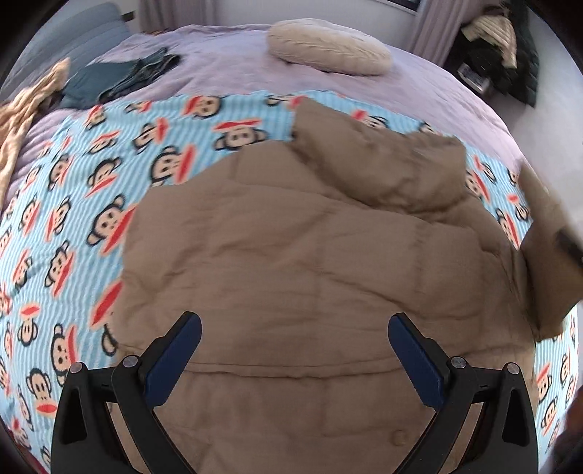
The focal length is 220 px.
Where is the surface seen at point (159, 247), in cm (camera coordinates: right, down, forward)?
(-12.5, -0.2, 18.3)

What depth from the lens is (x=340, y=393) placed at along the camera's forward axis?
0.146m

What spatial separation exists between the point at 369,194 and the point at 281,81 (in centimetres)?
34.9

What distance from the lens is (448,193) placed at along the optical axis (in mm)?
217

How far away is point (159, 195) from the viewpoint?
0.202 metres

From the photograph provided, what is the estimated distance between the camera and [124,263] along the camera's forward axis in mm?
173

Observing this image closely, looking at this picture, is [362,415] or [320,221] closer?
[362,415]

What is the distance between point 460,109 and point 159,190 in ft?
2.689

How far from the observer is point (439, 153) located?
0.218m

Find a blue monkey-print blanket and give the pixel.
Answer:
(73, 205)

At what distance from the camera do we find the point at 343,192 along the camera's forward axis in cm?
22.3

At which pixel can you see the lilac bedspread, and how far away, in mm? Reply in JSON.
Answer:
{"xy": [236, 69], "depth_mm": 408}

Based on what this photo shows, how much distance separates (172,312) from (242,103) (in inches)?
12.91

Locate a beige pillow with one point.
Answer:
[328, 47]

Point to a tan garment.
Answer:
[26, 110]

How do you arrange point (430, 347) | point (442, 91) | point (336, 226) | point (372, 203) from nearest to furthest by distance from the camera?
1. point (430, 347)
2. point (336, 226)
3. point (372, 203)
4. point (442, 91)

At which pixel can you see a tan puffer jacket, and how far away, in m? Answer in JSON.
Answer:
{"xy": [309, 262], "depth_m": 0.181}

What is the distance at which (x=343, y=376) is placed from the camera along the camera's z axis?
154mm

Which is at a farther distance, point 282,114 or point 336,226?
point 282,114

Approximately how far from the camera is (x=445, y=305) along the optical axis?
179mm

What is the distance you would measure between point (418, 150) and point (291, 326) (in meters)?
0.241

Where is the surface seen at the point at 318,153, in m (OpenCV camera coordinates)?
(0.025, -0.096, 0.213)
